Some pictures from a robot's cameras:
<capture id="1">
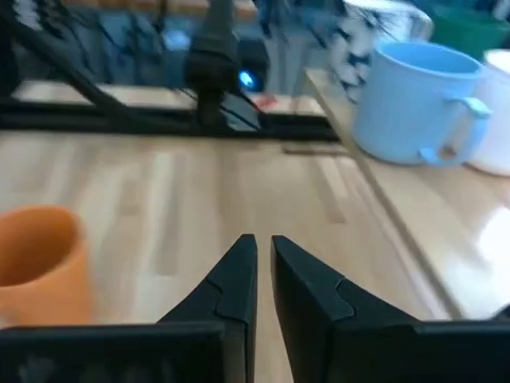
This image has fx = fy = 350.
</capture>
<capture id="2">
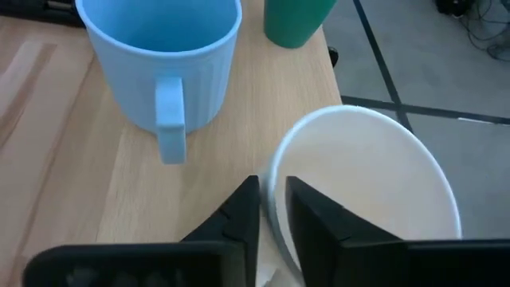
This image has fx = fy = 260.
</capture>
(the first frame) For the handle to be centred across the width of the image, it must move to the left.
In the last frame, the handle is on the left.
